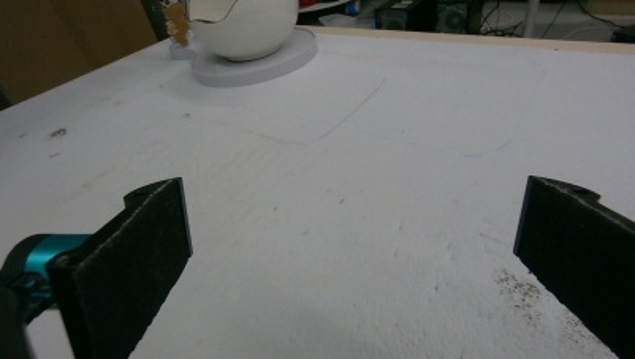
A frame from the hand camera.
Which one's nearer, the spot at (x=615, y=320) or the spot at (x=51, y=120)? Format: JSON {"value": "spot at (x=615, y=320)"}
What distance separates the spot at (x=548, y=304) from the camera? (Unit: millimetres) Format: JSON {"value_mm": 155}
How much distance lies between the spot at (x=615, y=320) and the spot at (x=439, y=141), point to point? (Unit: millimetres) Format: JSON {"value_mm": 199}
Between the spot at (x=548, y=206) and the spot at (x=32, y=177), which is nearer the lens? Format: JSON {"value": "spot at (x=548, y=206)"}
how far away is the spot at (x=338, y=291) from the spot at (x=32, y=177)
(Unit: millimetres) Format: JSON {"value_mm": 315}
